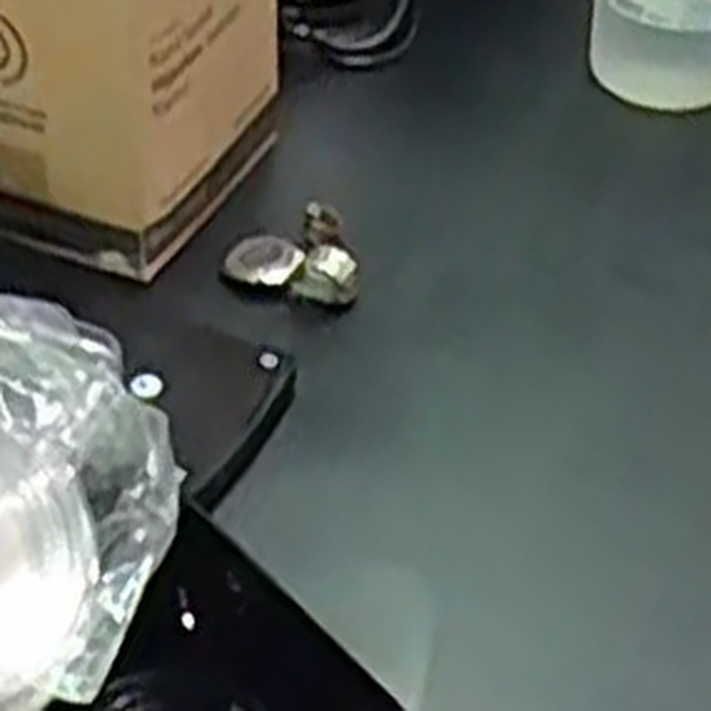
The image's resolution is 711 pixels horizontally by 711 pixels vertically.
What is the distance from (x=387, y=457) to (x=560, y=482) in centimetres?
9.2

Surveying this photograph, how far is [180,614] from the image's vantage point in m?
0.58

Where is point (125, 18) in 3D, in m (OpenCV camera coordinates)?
(-0.115, -0.168, 0.794)

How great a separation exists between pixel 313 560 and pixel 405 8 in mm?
473

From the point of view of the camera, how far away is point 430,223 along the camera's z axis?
37.90 inches

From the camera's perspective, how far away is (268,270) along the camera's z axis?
35.41 inches

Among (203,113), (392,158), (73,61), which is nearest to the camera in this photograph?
(73,61)

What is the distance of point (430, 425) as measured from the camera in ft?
2.81

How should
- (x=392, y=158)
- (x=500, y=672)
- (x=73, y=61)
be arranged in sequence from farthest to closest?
(x=392, y=158) → (x=73, y=61) → (x=500, y=672)

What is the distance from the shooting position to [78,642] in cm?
44.6

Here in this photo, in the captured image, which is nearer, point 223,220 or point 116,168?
point 116,168

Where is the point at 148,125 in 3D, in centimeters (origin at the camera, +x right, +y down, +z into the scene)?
(-10.9, -12.1, 84.0)

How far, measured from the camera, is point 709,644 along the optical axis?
75.5 cm

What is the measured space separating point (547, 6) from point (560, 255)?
24.7cm

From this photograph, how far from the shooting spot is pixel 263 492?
80.5 centimetres

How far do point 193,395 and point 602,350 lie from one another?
239 millimetres

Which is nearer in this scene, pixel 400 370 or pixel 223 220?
pixel 400 370

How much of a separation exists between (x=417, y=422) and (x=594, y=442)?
0.10 meters

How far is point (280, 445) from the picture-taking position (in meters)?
0.82

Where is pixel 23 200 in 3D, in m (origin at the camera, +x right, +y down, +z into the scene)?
(-0.185, -0.086, 0.893)

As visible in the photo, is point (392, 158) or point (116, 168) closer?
point (116, 168)

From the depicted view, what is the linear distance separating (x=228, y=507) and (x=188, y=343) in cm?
9.7

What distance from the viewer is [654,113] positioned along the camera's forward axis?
1.02m
